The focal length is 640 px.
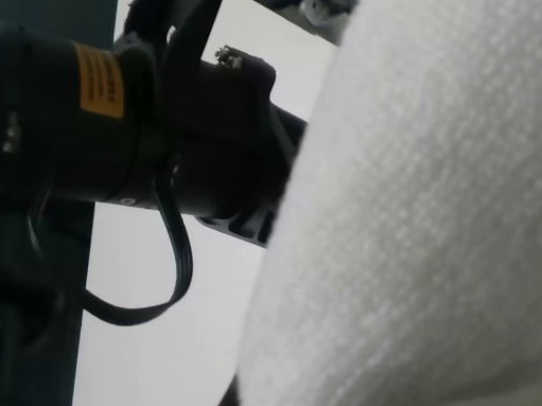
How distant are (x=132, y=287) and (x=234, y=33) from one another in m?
0.26

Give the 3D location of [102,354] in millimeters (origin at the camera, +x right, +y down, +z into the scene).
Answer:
(-166, 149, 642)

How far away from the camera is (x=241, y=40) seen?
456 mm

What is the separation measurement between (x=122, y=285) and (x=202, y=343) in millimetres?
155

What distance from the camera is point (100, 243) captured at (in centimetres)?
65.9

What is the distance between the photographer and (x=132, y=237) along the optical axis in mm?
596

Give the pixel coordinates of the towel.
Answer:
(455, 218)

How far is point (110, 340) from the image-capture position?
62.7 centimetres

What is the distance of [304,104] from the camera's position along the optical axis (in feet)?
1.30

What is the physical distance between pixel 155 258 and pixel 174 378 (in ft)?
0.34

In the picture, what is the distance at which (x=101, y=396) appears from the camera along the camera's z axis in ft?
0.35

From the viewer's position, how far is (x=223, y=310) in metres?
0.46

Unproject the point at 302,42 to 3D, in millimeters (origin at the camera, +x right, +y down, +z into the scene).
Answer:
(20, -99, 399)

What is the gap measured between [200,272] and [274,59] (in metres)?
0.17

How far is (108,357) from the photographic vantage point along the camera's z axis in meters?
0.63
